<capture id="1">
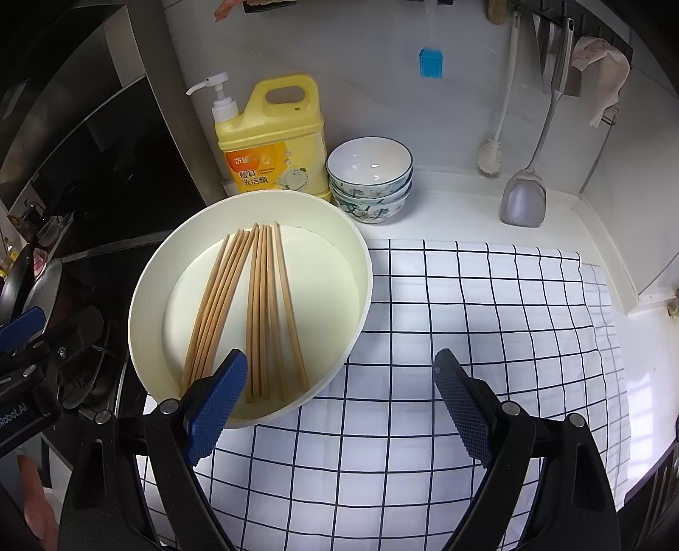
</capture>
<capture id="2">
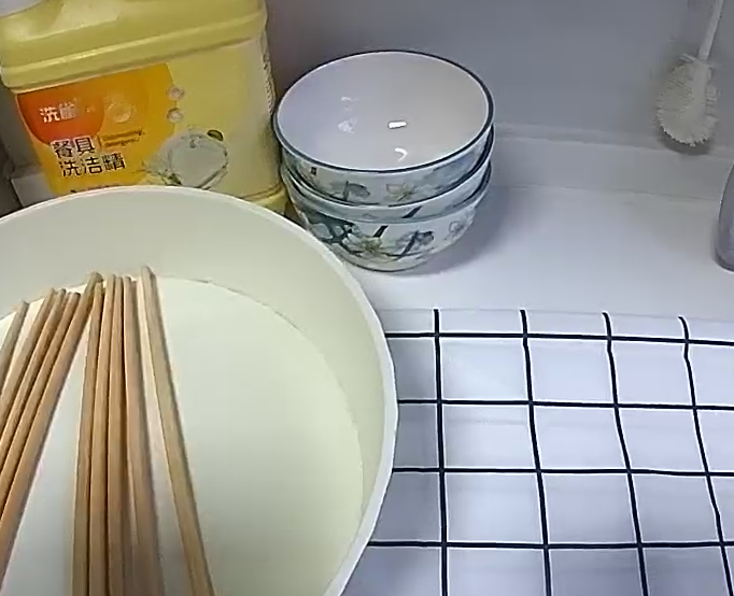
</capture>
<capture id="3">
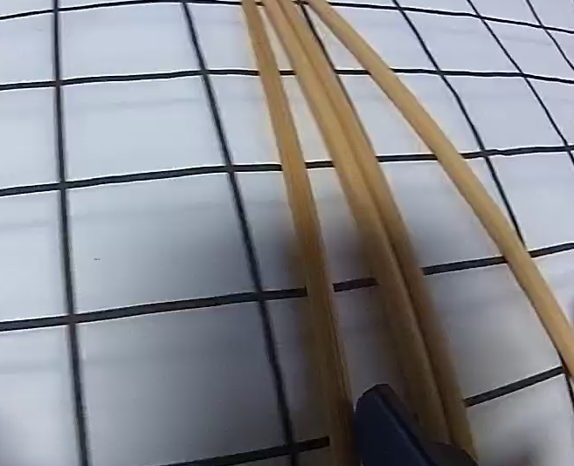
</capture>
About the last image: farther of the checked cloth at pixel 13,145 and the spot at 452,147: The spot at 452,147
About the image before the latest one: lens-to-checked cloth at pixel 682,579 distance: 10.3 inches
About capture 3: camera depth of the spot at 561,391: 5.7 inches
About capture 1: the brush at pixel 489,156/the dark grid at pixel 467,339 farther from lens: The brush
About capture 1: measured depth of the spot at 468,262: 12.7 inches
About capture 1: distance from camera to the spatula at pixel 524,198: 12.4 inches
